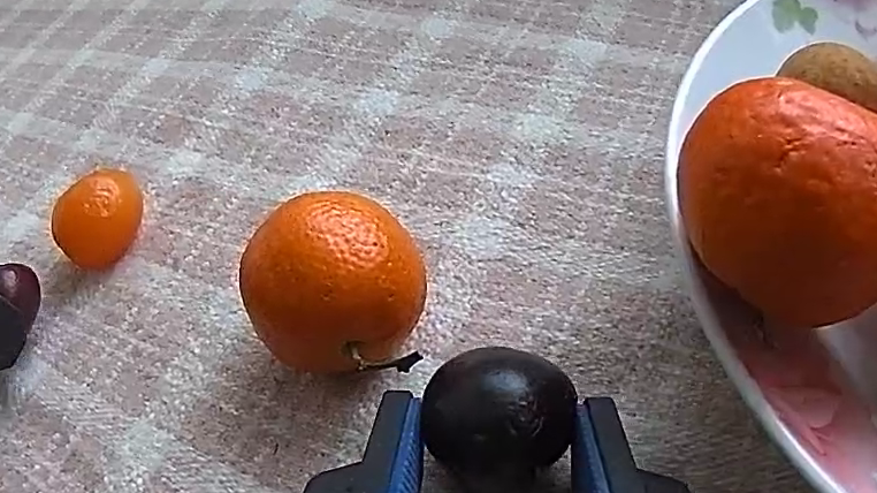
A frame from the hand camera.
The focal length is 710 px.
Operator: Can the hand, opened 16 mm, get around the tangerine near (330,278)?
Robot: No
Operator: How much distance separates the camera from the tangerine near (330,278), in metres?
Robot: 0.126 m
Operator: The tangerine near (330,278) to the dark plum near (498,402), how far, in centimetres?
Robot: 3.7 cm
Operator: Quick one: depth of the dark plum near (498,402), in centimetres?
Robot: 11.6 cm
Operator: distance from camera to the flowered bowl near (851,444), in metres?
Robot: 0.096 m
